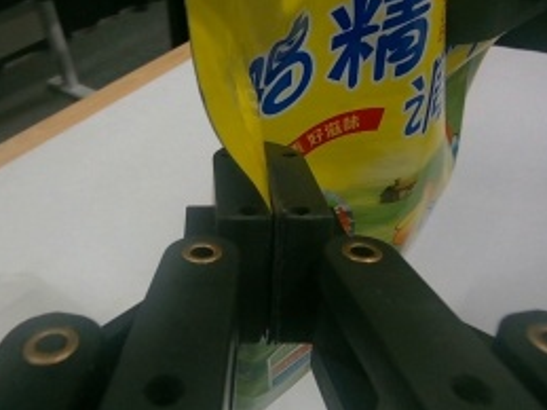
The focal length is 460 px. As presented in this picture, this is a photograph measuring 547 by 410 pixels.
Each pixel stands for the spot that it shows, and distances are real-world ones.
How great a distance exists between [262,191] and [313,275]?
0.019 m

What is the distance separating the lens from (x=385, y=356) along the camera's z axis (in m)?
0.057

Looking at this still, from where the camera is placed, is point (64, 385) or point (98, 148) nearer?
point (64, 385)

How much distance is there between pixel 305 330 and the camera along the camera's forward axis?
9.1 centimetres

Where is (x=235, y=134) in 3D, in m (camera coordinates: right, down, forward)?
(-0.007, -0.014, 0.087)

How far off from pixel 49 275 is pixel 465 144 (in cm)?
35.5

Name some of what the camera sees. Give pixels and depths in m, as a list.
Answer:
- pouch (347, 58): 0.103 m

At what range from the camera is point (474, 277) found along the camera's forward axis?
30.6 cm

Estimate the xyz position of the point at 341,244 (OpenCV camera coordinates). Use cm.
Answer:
(1.1, 0.7, 8.0)

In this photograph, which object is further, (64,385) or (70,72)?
(70,72)

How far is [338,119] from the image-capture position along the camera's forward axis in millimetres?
110

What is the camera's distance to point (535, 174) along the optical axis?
384 millimetres

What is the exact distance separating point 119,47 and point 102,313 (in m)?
2.198

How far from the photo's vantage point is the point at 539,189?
1.218 feet

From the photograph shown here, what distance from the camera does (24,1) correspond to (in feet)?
5.667

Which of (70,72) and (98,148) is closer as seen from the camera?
(98,148)

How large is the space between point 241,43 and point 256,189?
2.9cm

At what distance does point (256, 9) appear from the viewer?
0.087 m
